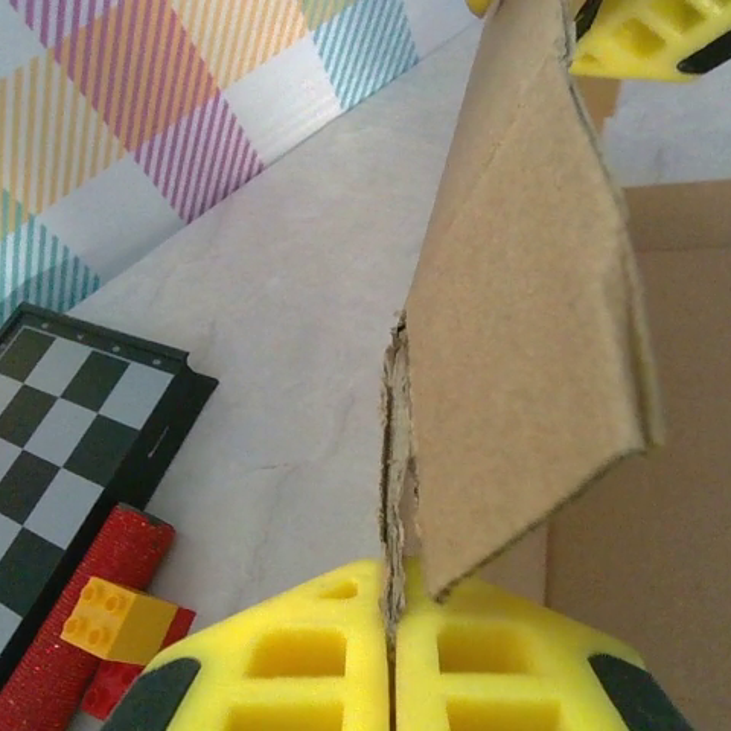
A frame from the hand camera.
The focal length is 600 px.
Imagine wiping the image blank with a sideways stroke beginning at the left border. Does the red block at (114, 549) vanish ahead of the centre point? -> Yes
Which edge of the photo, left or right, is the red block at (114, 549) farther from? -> Right
